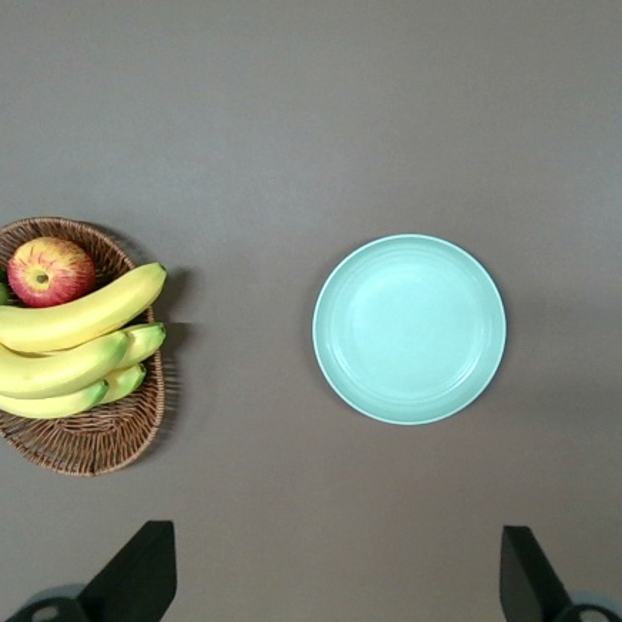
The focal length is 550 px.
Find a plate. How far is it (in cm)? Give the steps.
Position in the image: (407, 330)
Edge pixels: (313, 329), (507, 329)
Apparent span = 507 - 313 = 194 px
Physical span ≈ 20.1 cm
Depth = focal length × physical span / apparent span = 550 × 20.1 / 194 = 57.0 cm
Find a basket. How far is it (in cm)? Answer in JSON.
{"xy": [84, 444], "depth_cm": 61.7}
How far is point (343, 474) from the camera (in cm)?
62.9
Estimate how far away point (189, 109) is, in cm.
56.1
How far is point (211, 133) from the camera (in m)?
0.565
